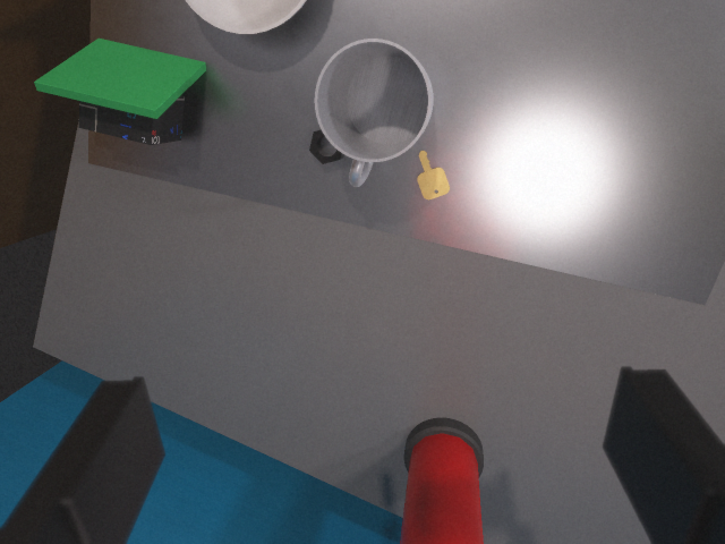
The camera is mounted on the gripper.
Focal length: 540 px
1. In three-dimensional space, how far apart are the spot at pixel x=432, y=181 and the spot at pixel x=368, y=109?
0.093 meters.
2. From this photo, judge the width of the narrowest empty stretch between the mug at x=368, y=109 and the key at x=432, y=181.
0.014 meters.
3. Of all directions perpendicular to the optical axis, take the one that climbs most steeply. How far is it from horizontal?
20 deg.
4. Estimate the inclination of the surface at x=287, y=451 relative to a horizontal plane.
0 deg.
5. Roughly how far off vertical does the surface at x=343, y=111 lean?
4 deg.
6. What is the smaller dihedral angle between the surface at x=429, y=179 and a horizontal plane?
0 deg.
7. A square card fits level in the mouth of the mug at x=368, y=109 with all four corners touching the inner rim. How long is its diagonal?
0.085 meters.
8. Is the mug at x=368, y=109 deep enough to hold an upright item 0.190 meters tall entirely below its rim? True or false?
False.
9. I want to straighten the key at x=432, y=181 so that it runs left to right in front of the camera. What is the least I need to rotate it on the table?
68 deg.
